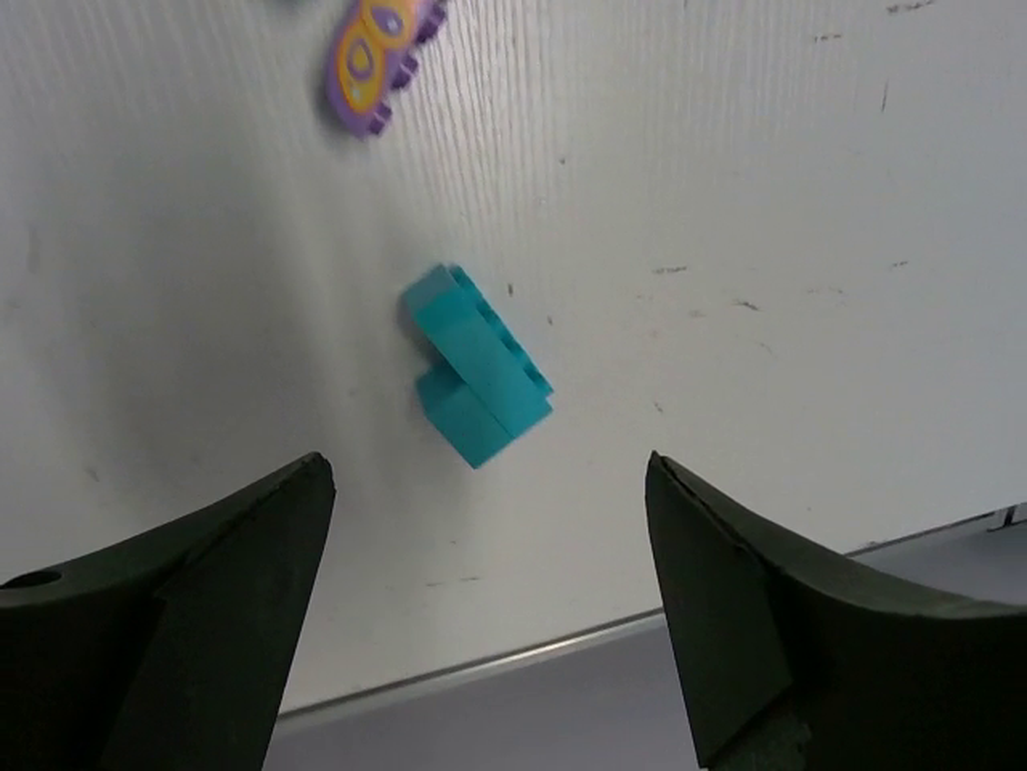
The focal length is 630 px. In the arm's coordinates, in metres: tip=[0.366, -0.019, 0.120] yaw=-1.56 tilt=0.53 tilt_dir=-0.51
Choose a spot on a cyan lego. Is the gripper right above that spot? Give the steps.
Cyan lego: at (483, 394)
Where the gripper would land: (432, 351)
Gap right in the picture ≈ 0.018 m
Gap up in the picture ≈ -0.018 m
Picture right, in the arm's axes = (cos(yaw), sin(yaw)) = (cos(-1.56), sin(-1.56)) = (0.011, -1.000)
Picture up, in the arm's axes = (-sin(yaw), cos(yaw)) = (1.000, 0.011)
Move = gap right · picture right + gap up · picture up = 0.018 · (0.011, -1.000) + (-0.018) · (1.000, 0.011) = (-0.018, -0.018) m
New position = tip + move = (0.366, -0.019) + (-0.018, -0.018) = (0.348, -0.037) m
Length of the move = √((-0.018)² + (-0.018)²) = 0.025 m
Lined up (within 0.02 m)? 0.025 ≥ 0.02, so no
